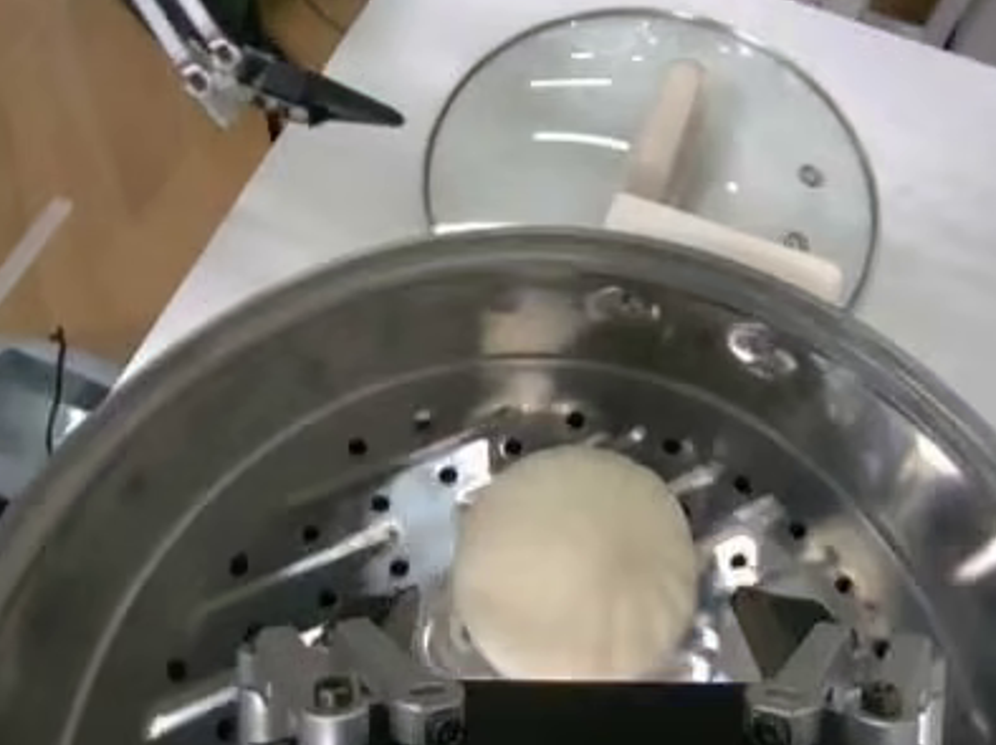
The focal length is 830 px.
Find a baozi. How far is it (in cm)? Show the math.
Location: (572, 559)
Edge pixels: (453, 561), (698, 561)
Span in the image = 698 - 453 = 245 px
True span ≈ 7.4 cm
Depth = focal length × true span / span in the image = 830 × 7.4 / 245 = 25.1 cm
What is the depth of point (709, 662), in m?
0.276
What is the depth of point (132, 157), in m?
1.420
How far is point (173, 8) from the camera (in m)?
0.331
